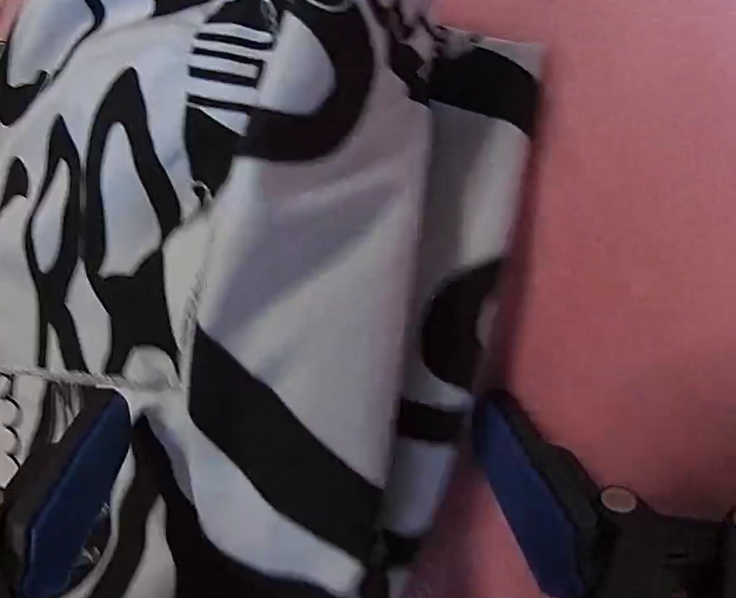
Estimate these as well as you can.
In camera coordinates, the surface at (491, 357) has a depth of 0.099 meters.
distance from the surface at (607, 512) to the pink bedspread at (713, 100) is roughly 0.078 meters
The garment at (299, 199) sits 0.078 meters from the camera.
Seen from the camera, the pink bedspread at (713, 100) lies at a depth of 0.078 meters.
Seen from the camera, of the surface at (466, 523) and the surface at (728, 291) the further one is the surface at (466, 523).
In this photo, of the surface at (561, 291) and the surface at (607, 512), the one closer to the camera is the surface at (607, 512).
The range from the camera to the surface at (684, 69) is 0.082 meters.
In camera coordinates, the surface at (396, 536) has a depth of 0.091 meters.
